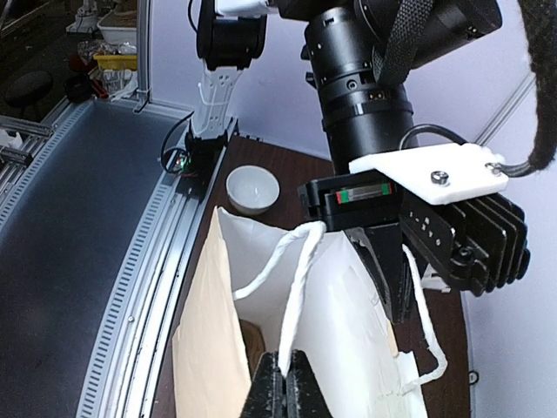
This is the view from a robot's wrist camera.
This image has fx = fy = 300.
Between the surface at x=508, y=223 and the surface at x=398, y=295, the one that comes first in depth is the surface at x=508, y=223.
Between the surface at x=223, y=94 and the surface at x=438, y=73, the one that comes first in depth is the surface at x=223, y=94.
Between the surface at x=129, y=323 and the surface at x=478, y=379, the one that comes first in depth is the surface at x=129, y=323.
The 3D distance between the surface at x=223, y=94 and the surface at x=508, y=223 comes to 47.7 cm.
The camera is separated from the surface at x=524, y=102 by 60.3 cm.
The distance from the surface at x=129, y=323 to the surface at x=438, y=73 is 90.1 cm.
